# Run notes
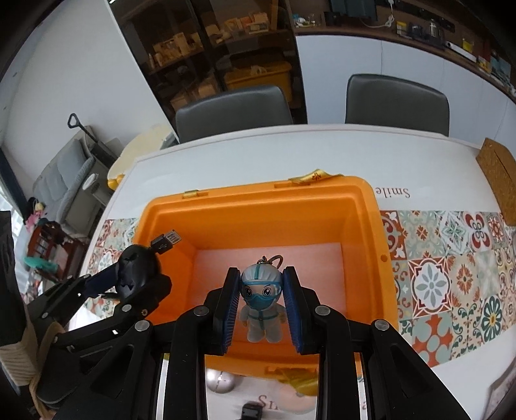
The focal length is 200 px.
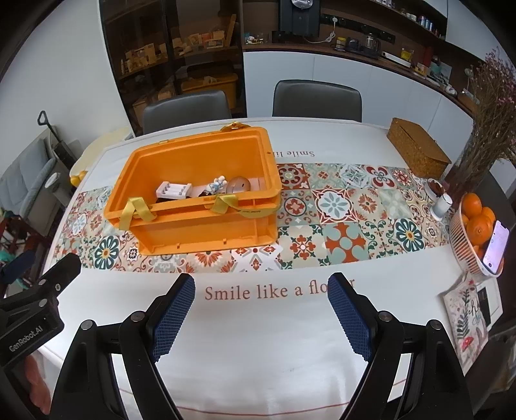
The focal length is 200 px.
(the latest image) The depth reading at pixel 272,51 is 77 cm.
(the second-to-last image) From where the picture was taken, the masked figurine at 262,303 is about 11 cm away.
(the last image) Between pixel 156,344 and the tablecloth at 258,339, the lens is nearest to pixel 156,344.
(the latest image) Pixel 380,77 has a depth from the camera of 85 cm.
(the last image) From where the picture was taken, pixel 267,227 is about 35 cm away.
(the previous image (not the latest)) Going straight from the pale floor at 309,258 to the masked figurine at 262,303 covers 20 cm.
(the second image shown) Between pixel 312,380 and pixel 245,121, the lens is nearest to pixel 312,380.
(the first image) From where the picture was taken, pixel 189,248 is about 33 cm away.
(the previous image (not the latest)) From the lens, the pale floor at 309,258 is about 30 cm away.
